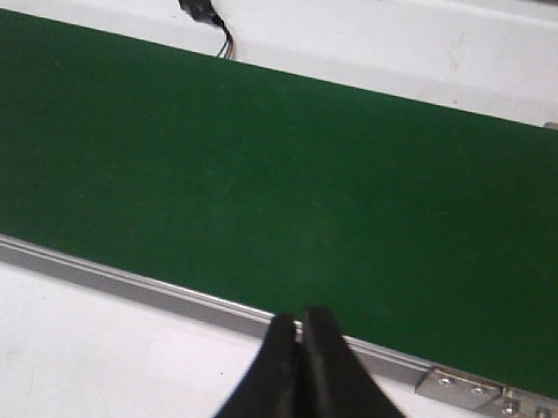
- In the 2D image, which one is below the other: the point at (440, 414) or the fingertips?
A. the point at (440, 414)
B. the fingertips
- A
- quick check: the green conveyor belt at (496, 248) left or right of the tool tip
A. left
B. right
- B
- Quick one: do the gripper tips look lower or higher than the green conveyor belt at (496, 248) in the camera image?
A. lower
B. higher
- A
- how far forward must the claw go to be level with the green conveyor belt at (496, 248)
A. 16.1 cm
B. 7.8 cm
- A
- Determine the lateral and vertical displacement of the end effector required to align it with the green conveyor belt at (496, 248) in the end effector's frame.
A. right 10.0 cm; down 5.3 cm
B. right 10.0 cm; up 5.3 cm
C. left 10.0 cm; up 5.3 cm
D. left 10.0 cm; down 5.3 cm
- A
